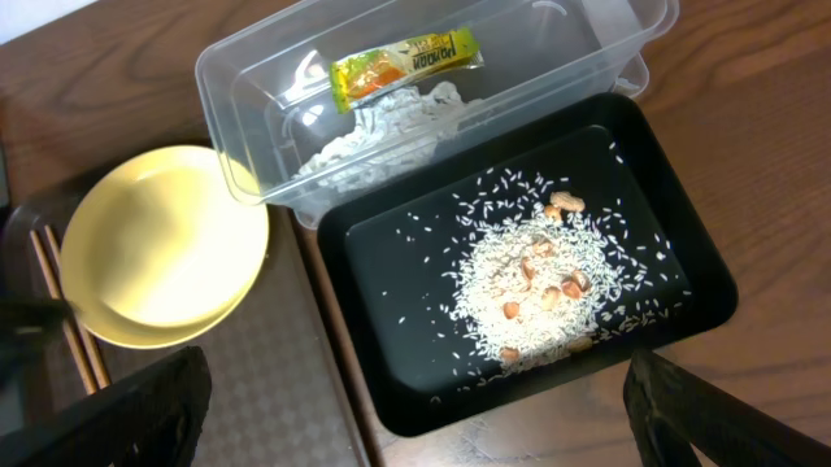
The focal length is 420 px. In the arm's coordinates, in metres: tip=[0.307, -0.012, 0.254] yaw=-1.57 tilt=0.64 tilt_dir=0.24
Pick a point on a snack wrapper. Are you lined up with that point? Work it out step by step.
Snack wrapper: pixel (405, 65)
Where the gripper would land, going straight down: (467, 332)
Offset right in the picture: about -0.048 m
Offset up in the picture: about 0.227 m
Picture right, in the arm's axes = (cos(yaw), sin(yaw)) = (cos(-1.57), sin(-1.57)) = (0.001, -1.000)
Picture up, in the arm's axes = (-sin(yaw), cos(yaw)) = (1.000, 0.001)
Move = offset right * picture right + offset up * picture up = -0.048 * (0.001, -1.000) + 0.227 * (1.000, 0.001) = (0.227, 0.048) m
Goal = tip + move = (0.307, -0.012) + (0.227, 0.048) = (0.534, 0.036) m
Distance to move = sqrt(0.227^2 + 0.048^2) = 0.232 m
Lined up (within 0.02 m)? 0.232 >= 0.02, so no
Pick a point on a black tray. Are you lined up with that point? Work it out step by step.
Black tray: pixel (390, 337)
Where the gripper would land, going straight down: (467, 332)
Offset right in the picture: about -0.066 m
Offset up in the picture: about -0.006 m
Picture right, in the arm's axes = (cos(yaw), sin(yaw)) = (cos(-1.57), sin(-1.57)) = (0.001, -1.000)
Picture up, in the arm's axes = (-sin(yaw), cos(yaw)) = (1.000, 0.001)
Move = offset right * picture right + offset up * picture up = -0.066 * (0.001, -1.000) + (-0.006) * (1.000, 0.001) = (-0.006, 0.066) m
Goal = tip + move = (0.307, -0.012) + (-0.006, 0.066) = (0.301, 0.054) m
Distance to move = sqrt((-0.006)^2 + 0.066^2) = 0.066 m
Lined up (within 0.02 m)? 0.066 >= 0.02, so no
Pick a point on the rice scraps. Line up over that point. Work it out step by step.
Rice scraps: pixel (538, 286)
Where the gripper would land, going straight down: (467, 332)
Offset right in the picture: about 0.057 m
Offset up in the picture: about 0.038 m
Picture right, in the arm's axes = (cos(yaw), sin(yaw)) = (cos(-1.57), sin(-1.57)) = (0.001, -1.000)
Picture up, in the arm's axes = (-sin(yaw), cos(yaw)) = (1.000, 0.001)
Move = offset right * picture right + offset up * picture up = 0.057 * (0.001, -1.000) + 0.038 * (1.000, 0.001) = (0.038, -0.057) m
Goal = tip + move = (0.307, -0.012) + (0.038, -0.057) = (0.345, -0.069) m
Distance to move = sqrt(0.038^2 + (-0.057)^2) = 0.069 m
Lined up to begin with (within 0.02 m)? 0.069 >= 0.02, so no
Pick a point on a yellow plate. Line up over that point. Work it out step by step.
Yellow plate: pixel (161, 247)
Where the gripper would land, going straight down: (467, 332)
Offset right in the picture: about -0.294 m
Offset up in the picture: about 0.076 m
Picture right, in the arm's axes = (cos(yaw), sin(yaw)) = (cos(-1.57), sin(-1.57)) = (0.001, -1.000)
Picture up, in the arm's axes = (-sin(yaw), cos(yaw)) = (1.000, 0.001)
Move = offset right * picture right + offset up * picture up = -0.294 * (0.001, -1.000) + 0.076 * (1.000, 0.001) = (0.076, 0.294) m
Goal = tip + move = (0.307, -0.012) + (0.076, 0.294) = (0.383, 0.282) m
Distance to move = sqrt(0.076^2 + 0.294^2) = 0.304 m
Lined up to begin with (within 0.02 m)? 0.304 >= 0.02, so no
